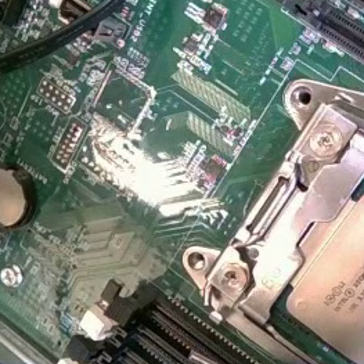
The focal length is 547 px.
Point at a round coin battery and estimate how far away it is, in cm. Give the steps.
Location: (3, 197)
Endpoints: (4, 164), (4, 230)
Apparent span = 230 - 164 = 66 px
True span ≈ 2.2 cm
Depth = focal length · true span / apparent span = 547 · 2.2 / 66 = 18.2 cm
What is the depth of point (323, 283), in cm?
14.7
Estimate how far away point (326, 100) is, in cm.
14.2
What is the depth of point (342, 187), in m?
0.14
